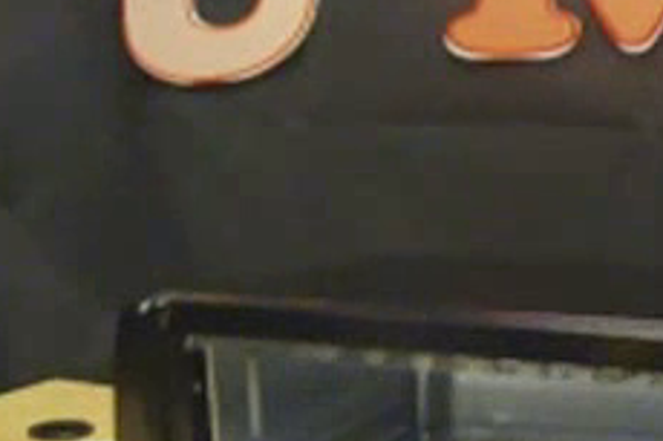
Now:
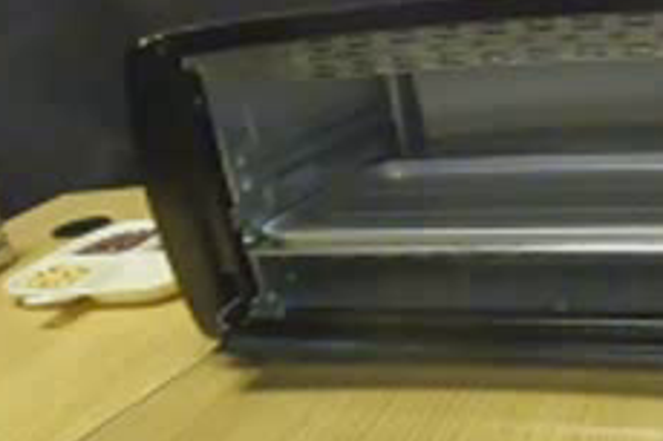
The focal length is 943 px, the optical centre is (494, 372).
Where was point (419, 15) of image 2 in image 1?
[477, 343]
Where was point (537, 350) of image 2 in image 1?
out of view
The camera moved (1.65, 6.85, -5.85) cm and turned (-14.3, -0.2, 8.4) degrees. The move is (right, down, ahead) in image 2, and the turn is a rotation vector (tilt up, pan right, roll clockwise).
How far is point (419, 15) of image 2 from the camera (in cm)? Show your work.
In image 1: (477, 343)
Lens distortion: too large to triangulate
Depth by eye ≈ 32.3 cm
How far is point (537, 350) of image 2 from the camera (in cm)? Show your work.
In image 1: out of view, so can't triangulate
Depth by eye ≈ 40.2 cm
